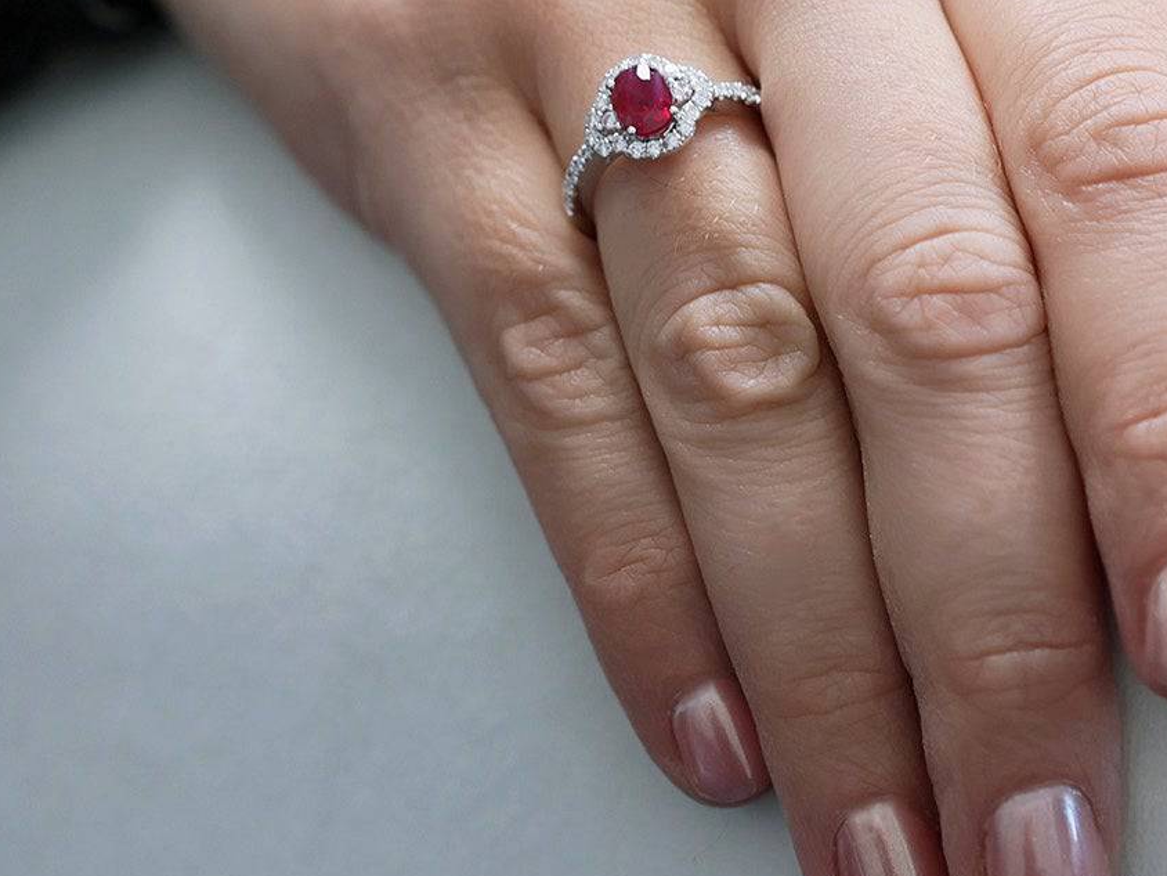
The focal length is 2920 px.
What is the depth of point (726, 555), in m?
0.23
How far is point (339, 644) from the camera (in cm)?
24.1
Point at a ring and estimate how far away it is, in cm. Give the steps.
Pixel: (643, 118)
Edges: (562, 186), (705, 74)
Size in the image = √((705 − 562)² + (186 − 74)²) = 182 px
True size ≈ 1.5 cm
Distance from the camera = focal length × true size ÷ size in the image = 2920 × 1.5 ÷ 182 = 24.1 cm
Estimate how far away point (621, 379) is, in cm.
24.4
